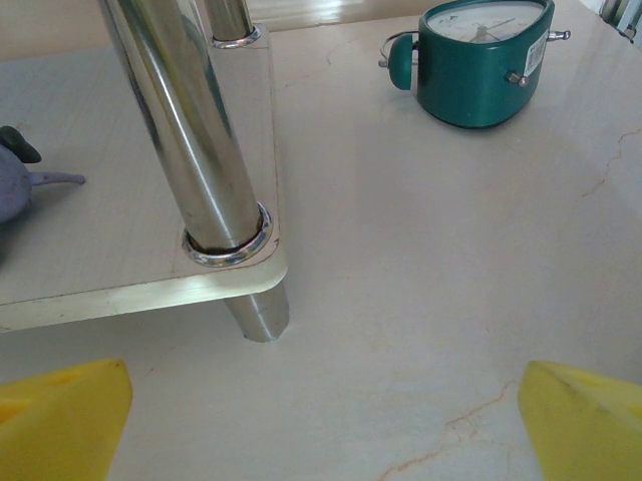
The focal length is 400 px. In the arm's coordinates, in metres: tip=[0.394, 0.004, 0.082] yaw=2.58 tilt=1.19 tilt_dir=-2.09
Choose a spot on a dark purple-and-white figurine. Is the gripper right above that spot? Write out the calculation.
Dark purple-and-white figurine: pixel (16, 152)
Spot straight below the gripper: (341, 453)
Offset right in the picture ≈ -0.115 m
Offset up in the picture ≈ 0.084 m
Picture right, in the arm's axes = (cos(yaw), sin(yaw)) = (cos(2.58), sin(2.58)) = (-0.846, 0.533)
Picture up, in the arm's axes = (-sin(yaw), cos(yaw)) = (-0.533, -0.846)
Move = offset right * picture right + offset up * picture up = -0.115 * (-0.846, 0.533) + 0.084 * (-0.533, -0.846) = (0.053, -0.132) m
Target = tip + move = (0.394, 0.004) + (0.053, -0.132) = (0.447, -0.128) m
Length of the move = sqrt(0.053^2 + (-0.132)^2) = 0.142 m
Lined up (within 0.02 m)? 0.142 >= 0.02, so no
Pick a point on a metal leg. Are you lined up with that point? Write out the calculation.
Metal leg: pixel (262, 315)
Spot straight below the gripper: (341, 453)
Offset right in the picture ≈ -0.031 m
Offset up in the picture ≈ 0.048 m
Picture right, in the arm's axes = (cos(yaw), sin(yaw)) = (cos(2.58), sin(2.58)) = (-0.846, 0.533)
Picture up, in the arm's axes = (-sin(yaw), cos(yaw)) = (-0.533, -0.846)
Move = offset right * picture right + offset up * picture up = -0.031 * (-0.846, 0.533) + 0.048 * (-0.533, -0.846) = (0.001, -0.057) m
Target = tip + move = (0.394, 0.004) + (0.001, -0.057) = (0.395, -0.053) m
Length of the move = sqrt(0.001^2 + (-0.057)^2) = 0.057 m
Lined up (within 0.02 m)? 0.057 >= 0.02, so no
